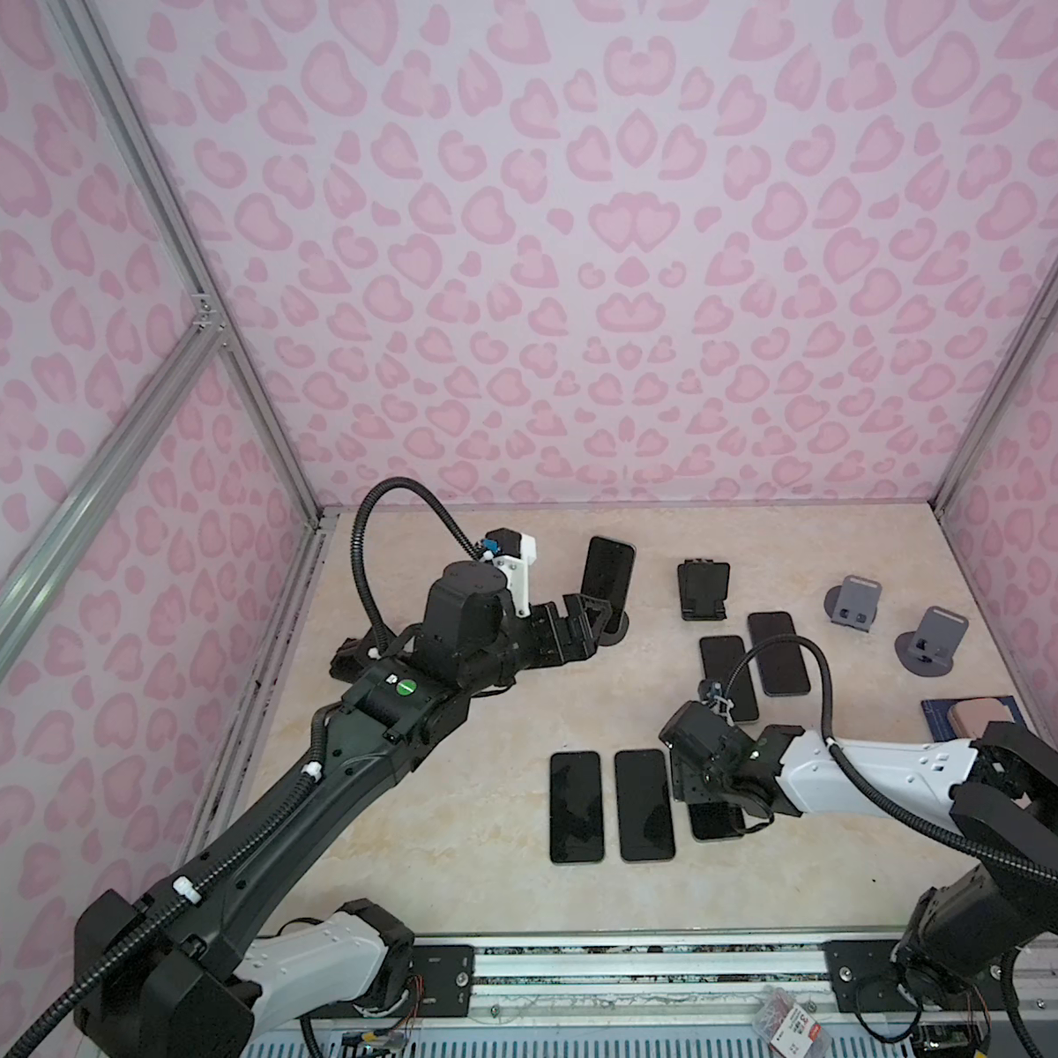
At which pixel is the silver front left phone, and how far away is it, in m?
(764, 623), 1.054 m
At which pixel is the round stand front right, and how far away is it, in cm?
(931, 650), 97.8 cm
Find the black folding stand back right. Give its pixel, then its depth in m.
(705, 571), 1.028 m
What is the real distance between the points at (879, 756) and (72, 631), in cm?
83.4
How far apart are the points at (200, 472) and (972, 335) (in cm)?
116.6
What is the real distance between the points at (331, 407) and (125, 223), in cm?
35.8
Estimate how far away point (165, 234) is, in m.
0.841
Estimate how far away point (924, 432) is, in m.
1.150
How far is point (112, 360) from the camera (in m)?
0.770
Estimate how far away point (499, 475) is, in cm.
120.9
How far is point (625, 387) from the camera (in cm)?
107.8
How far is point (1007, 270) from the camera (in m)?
0.934
